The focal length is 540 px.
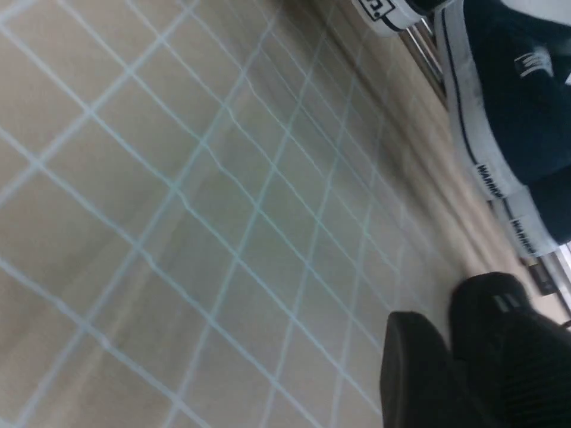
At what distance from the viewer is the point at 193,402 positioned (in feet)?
0.663

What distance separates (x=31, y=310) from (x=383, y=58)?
0.497m

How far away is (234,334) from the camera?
0.234m

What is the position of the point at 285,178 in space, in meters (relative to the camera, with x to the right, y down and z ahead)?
(0.000, -0.022, 0.321)

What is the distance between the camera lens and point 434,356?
0.098 meters

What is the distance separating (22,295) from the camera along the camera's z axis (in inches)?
6.37

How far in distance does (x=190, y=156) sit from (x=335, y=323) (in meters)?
0.129

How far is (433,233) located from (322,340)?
0.821 feet

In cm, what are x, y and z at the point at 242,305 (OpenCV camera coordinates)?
(-2.0, 4.2, 24.7)

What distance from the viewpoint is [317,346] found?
11.26 inches

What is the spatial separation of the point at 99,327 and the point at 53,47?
0.374 feet

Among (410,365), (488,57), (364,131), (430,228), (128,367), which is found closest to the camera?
(410,365)

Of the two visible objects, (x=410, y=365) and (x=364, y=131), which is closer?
(x=410, y=365)

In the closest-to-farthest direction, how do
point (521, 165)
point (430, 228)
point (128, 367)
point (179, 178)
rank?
point (128, 367) < point (179, 178) < point (521, 165) < point (430, 228)

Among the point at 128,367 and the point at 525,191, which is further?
the point at 525,191

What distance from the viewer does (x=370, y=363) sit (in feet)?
1.074

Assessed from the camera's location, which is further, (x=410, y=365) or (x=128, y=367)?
(x=128, y=367)

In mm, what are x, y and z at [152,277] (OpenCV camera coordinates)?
(-52, 25, 207)

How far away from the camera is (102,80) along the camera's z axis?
0.227 meters

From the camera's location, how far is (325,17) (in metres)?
0.484

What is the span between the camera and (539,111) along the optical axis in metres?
0.354
